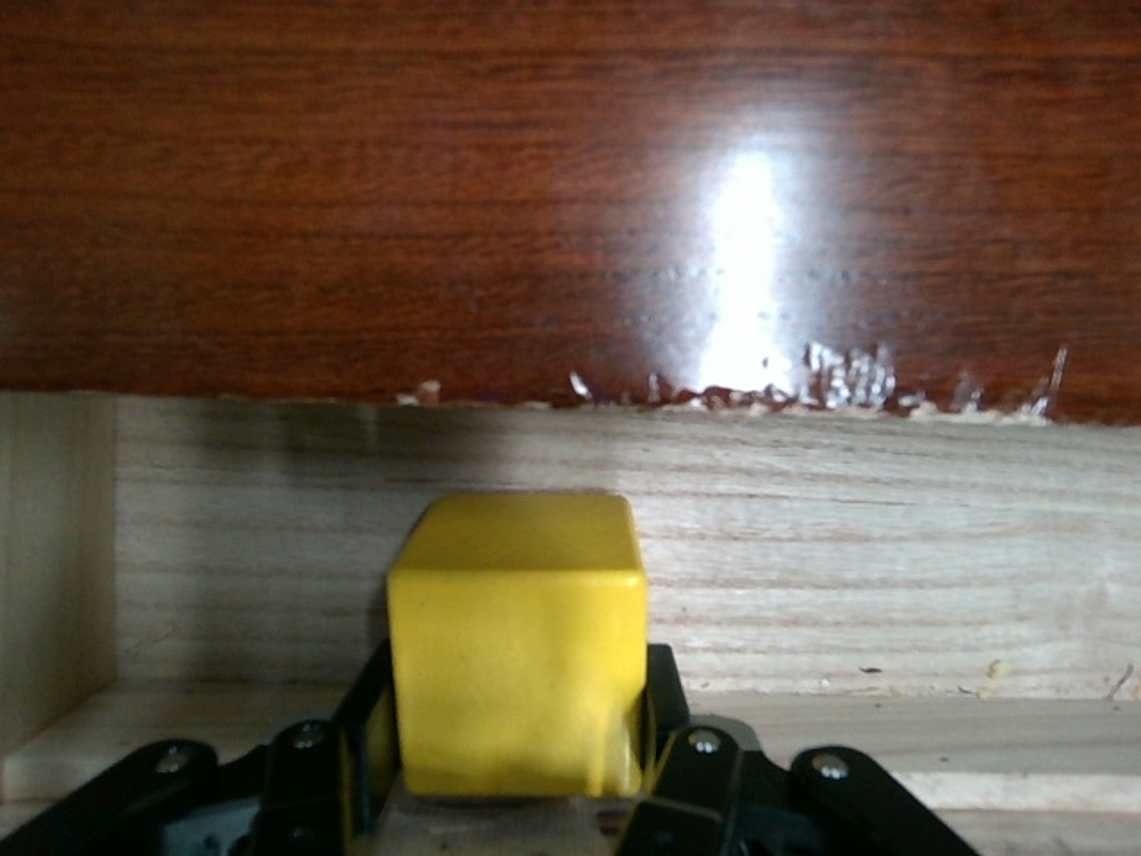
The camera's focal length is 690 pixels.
**Is the breadth of the block smaller than 12 centimetres?**
yes

**Depth of the block from the viewer? No need to be exact.**
about 13 centimetres

